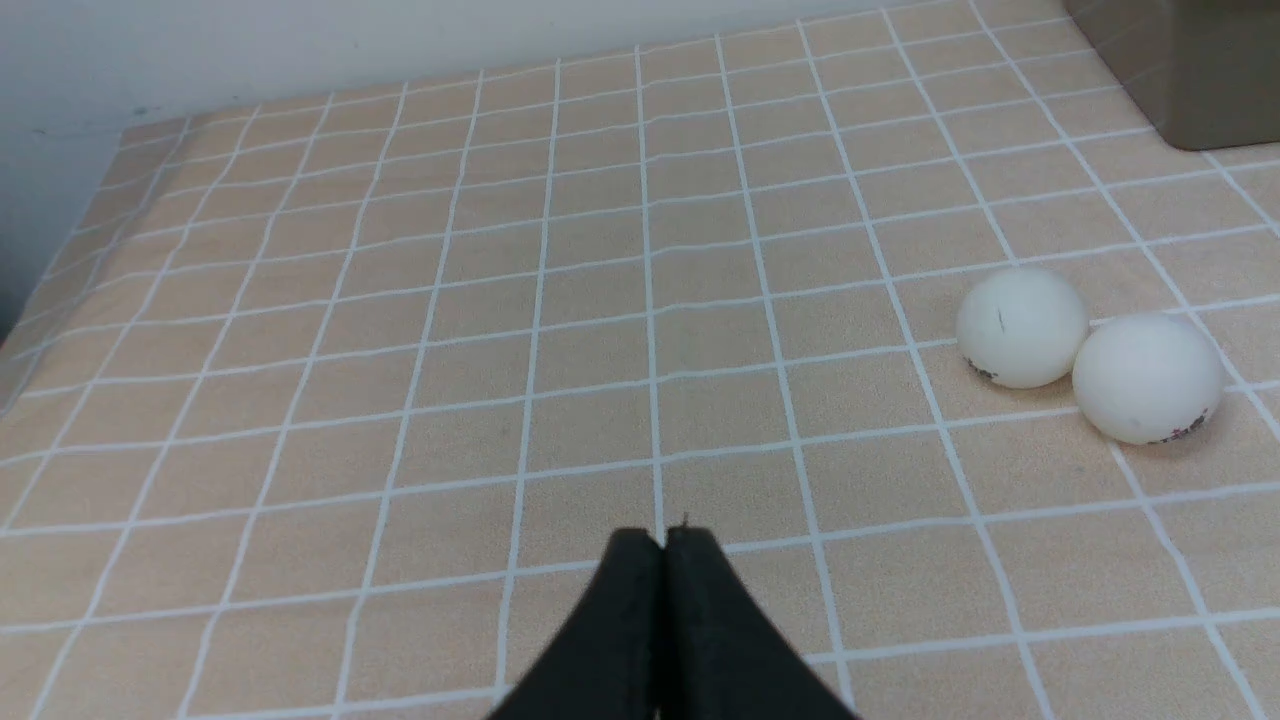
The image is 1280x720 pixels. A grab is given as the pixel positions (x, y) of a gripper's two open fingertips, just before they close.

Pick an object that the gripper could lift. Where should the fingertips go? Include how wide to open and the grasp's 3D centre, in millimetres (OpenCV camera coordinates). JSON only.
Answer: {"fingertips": [[945, 425], [1096, 303]], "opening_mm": 78, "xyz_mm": [125, -3, 300]}

